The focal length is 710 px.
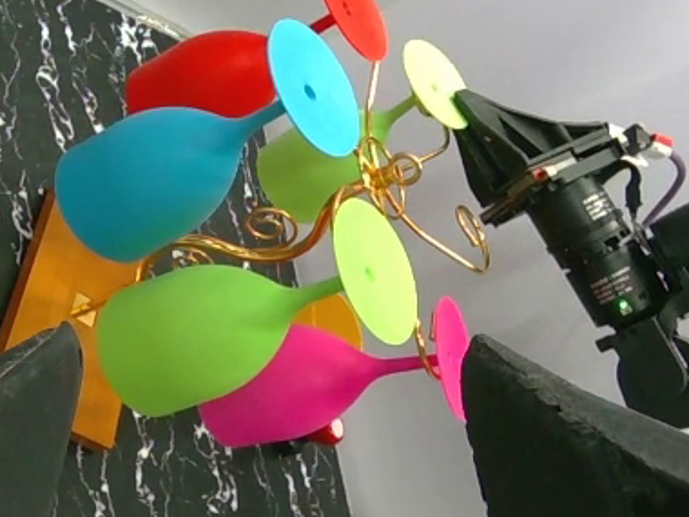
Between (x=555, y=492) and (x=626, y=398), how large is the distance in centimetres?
46.2

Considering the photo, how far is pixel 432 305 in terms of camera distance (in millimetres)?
910

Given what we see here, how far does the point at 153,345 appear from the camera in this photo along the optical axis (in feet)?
1.23

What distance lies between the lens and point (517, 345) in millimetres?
852

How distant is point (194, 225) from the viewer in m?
0.41

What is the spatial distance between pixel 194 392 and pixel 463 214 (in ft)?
0.79

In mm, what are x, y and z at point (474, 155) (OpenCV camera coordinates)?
(95, -77, 542)

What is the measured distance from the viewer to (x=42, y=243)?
57.8 cm

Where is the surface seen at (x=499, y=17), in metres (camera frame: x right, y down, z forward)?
(0.194, -0.305, 0.917)

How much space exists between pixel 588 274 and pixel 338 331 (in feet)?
0.84

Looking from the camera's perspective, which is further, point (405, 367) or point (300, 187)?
point (300, 187)

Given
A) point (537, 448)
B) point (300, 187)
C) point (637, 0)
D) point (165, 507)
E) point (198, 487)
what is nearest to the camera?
point (537, 448)

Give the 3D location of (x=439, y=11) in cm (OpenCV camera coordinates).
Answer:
(12.6, -33.0, 96.4)

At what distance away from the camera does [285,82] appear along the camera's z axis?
0.34 meters

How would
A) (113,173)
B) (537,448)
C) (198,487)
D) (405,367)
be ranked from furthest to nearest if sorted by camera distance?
(198,487)
(405,367)
(113,173)
(537,448)

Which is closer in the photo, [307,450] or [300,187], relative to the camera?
[300,187]

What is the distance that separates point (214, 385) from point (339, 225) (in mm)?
118

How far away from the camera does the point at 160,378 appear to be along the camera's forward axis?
0.38 meters

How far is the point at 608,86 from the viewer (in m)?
0.83

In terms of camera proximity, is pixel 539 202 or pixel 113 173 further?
pixel 539 202

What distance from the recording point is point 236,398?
453mm

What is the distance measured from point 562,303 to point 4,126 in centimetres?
61.6

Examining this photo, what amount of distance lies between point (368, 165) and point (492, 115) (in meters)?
0.14
